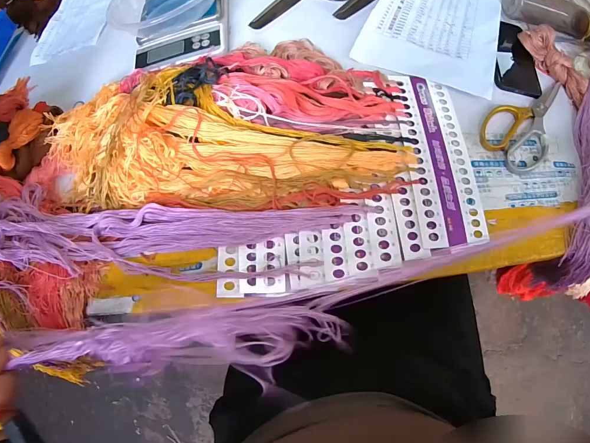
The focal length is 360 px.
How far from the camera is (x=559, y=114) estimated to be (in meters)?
0.422

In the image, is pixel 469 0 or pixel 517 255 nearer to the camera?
pixel 517 255

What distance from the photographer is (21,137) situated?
16.05 inches

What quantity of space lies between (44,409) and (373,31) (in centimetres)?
139.7

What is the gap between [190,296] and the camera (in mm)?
384

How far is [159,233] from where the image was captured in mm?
404

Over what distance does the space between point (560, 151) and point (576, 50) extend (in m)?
0.286

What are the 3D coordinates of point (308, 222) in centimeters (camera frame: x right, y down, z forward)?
(1.4, 0.1, 38.8)

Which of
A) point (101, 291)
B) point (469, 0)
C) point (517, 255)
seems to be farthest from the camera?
point (469, 0)

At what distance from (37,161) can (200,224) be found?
0.311 metres

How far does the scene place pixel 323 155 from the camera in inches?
15.64

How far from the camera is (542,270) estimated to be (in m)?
0.418

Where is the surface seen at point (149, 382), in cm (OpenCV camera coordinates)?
(-46.0, 48.6, 97.3)

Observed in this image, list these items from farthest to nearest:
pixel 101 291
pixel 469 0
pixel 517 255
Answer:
pixel 469 0
pixel 101 291
pixel 517 255

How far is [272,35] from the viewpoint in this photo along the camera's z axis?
512 mm

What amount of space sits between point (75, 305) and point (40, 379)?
35.48 inches

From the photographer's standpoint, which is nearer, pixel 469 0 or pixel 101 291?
pixel 101 291

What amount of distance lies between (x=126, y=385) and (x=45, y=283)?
79.5cm

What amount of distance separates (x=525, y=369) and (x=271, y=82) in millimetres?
1094

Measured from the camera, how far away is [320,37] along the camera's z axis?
0.501m

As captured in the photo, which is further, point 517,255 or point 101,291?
point 101,291

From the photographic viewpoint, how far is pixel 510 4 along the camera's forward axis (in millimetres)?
459

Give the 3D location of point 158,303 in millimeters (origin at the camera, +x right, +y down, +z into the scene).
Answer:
(-157, 90, 386)
